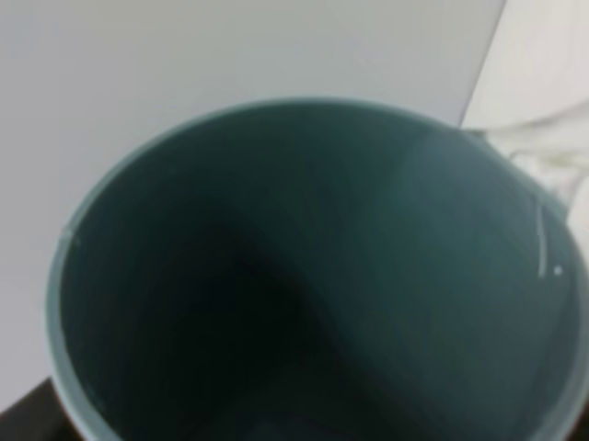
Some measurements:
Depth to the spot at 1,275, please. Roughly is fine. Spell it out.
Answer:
thirty centimetres
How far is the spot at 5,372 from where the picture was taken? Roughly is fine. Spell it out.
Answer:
twenty-nine centimetres
